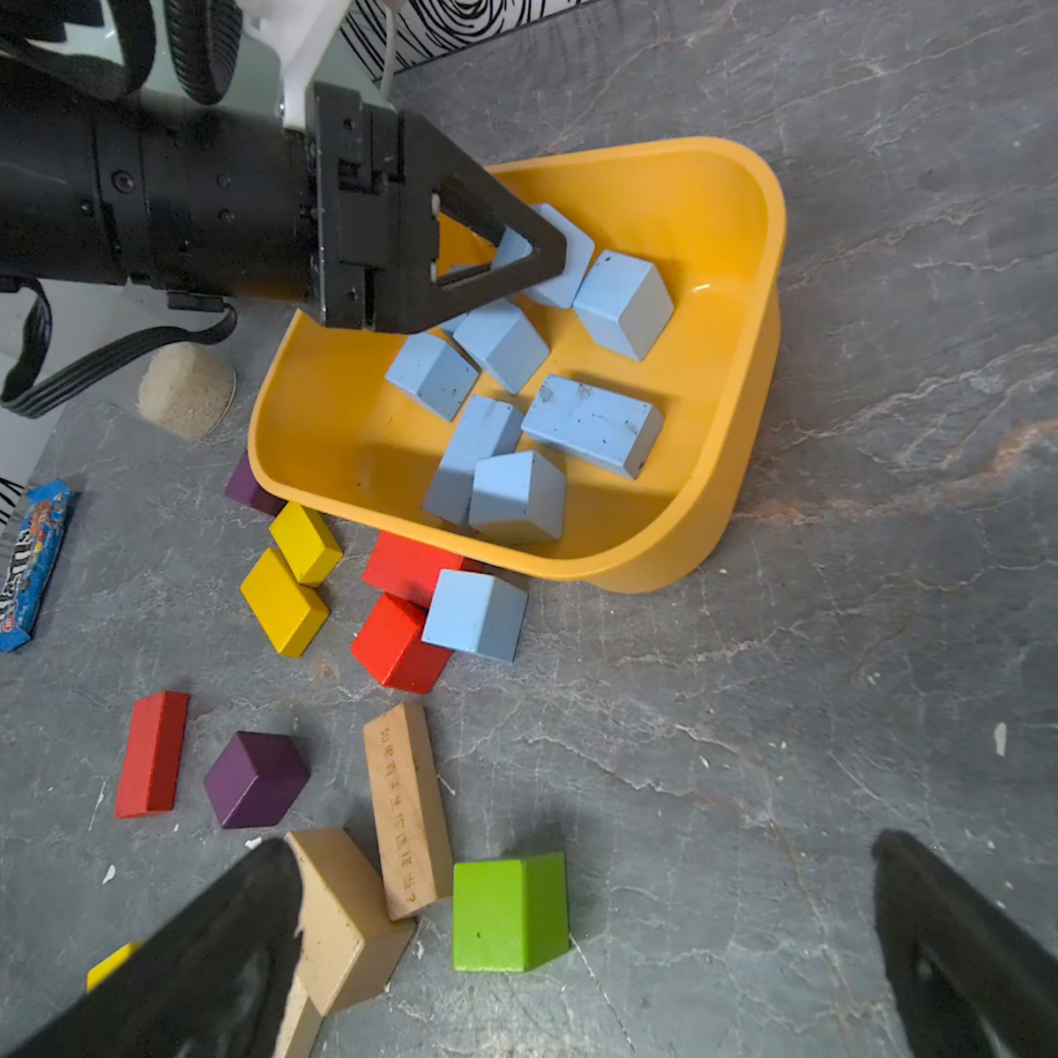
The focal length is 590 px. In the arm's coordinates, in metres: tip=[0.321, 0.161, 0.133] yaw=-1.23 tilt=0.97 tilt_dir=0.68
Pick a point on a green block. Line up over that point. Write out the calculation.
Green block: at (510, 894)
Going straight down, the gripper lands at: (748, 839)
Gap right in the picture ~ -0.075 m
Gap up in the picture ~ -0.016 m
Picture right, in the arm's axes = (cos(yaw), sin(yaw)) = (cos(-1.23), sin(-1.23)) = (0.334, -0.942)
Picture up, in the arm's axes = (-sin(yaw), cos(yaw)) = (0.942, 0.334)
Move = gap right * picture right + gap up * picture up = -0.075 * (0.334, -0.942) + (-0.016) * (0.942, 0.334) = (-0.040, 0.065) m
Goal = tip + move = (0.321, 0.161) + (-0.040, 0.065) = (0.281, 0.226) m
Distance to move = sqrt((-0.040)**2 + 0.065**2) = 0.076 m
Lined up to begin with (within 0.02 m)? 0.076 >= 0.02, so no
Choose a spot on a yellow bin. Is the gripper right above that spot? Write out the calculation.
Yellow bin: at (681, 204)
Going straight down, the gripper lands at: (748, 839)
Gap right in the picture ~ 0.008 m (as if seen from straight overhead; perspective puts the point's pixel left of the landing spot)
Gap up in the picture ~ 0.217 m
Picture right, in the arm's axes = (cos(yaw), sin(yaw)) = (cos(-1.23), sin(-1.23)) = (0.334, -0.942)
Picture up, in the arm's axes = (-sin(yaw), cos(yaw)) = (0.942, 0.334)
Move = gap right * picture right + gap up * picture up = 0.008 * (0.334, -0.942) + 0.217 * (0.942, 0.334) = (0.207, 0.065) m
Goal = tip + move = (0.321, 0.161) + (0.207, 0.065) = (0.528, 0.226) m
Distance to move = sqrt(0.207**2 + 0.065**2) = 0.217 m
Lined up (within 0.02 m)? 0.217 >= 0.02, so no
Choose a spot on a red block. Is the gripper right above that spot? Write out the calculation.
Red block: at (146, 795)
Going straight down, the gripper lands at: (748, 839)
Gap right in the picture ~ -0.315 m
Gap up in the picture ~ 0.014 m
Picture right, in the arm's axes = (cos(yaw), sin(yaw)) = (cos(-1.23), sin(-1.23)) = (0.334, -0.942)
Picture up, in the arm's axes = (-sin(yaw), cos(yaw)) = (0.942, 0.334)
Move = gap right * picture right + gap up * picture up = -0.315 * (0.334, -0.942) + 0.014 * (0.942, 0.334) = (-0.092, 0.301) m
Goal = tip + move = (0.321, 0.161) + (-0.092, 0.301) = (0.229, 0.462) m
Distance to move = sqrt((-0.092)**2 + 0.301**2) = 0.315 m
Lined up (within 0.02 m)? 0.315 >= 0.02, so no
